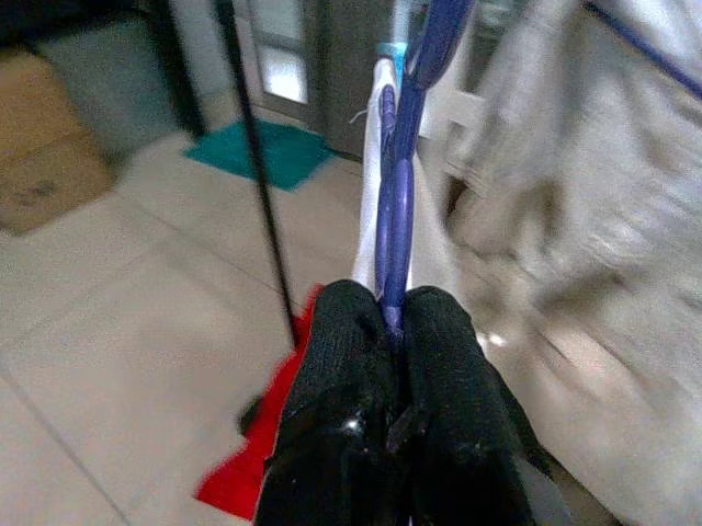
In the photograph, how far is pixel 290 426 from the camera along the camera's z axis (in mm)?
62

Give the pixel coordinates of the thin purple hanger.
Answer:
(397, 186)

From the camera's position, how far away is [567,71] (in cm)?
39.3

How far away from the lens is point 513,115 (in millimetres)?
407

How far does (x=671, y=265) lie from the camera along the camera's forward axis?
0.304 metres

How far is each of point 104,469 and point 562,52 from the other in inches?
38.06

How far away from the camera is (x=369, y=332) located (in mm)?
73

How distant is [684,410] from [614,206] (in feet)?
0.604

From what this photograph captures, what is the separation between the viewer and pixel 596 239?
341mm

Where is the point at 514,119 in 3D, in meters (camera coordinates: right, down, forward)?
(0.159, -0.133, 0.411)

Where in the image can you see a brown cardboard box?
[43, 141]

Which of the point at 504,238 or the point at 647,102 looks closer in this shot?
the point at 647,102

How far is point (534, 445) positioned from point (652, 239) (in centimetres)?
31.4

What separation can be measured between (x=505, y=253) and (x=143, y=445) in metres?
0.763

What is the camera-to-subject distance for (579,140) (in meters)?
0.411

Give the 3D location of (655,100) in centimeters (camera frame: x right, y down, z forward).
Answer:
(22.3, -11.6, 31.2)

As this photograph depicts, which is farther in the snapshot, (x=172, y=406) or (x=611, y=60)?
(x=172, y=406)

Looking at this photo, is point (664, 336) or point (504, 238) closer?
point (664, 336)

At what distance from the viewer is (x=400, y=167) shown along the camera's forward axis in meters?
0.090
